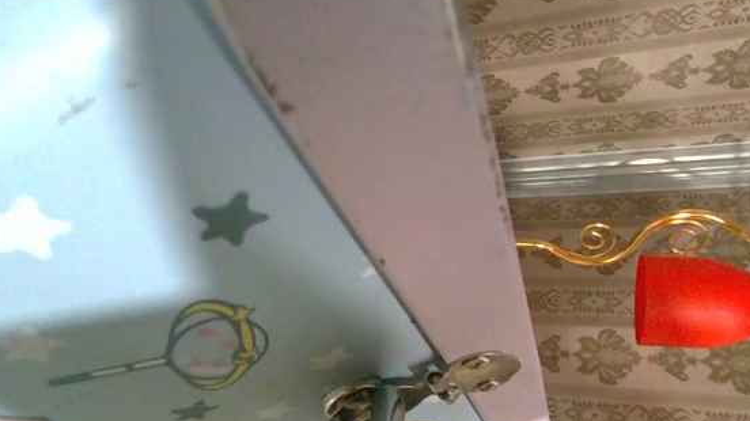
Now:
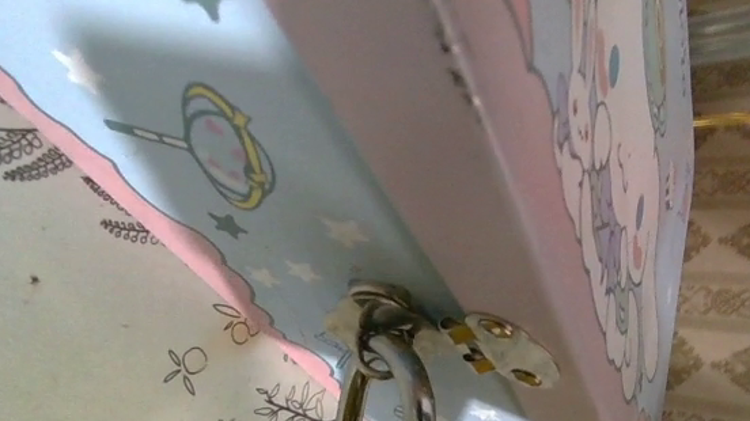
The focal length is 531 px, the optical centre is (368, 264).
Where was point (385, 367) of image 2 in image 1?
moved
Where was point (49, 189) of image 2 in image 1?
out of view
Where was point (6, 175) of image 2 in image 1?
out of view
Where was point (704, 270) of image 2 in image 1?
hidden
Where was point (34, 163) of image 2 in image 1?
out of view
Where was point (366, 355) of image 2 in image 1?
moved
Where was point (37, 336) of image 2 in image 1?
out of view
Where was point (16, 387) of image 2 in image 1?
out of view
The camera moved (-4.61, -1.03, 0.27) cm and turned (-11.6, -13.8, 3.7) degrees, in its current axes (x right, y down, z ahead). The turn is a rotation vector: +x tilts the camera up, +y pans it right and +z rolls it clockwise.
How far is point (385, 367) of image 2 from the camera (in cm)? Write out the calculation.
Match in image 1: it moved, so can't triangulate
Depth by eye ≈ 8.8 cm
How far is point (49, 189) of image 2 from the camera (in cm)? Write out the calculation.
Match in image 1: out of view, so can't triangulate
Depth by eye ≈ 8.5 cm
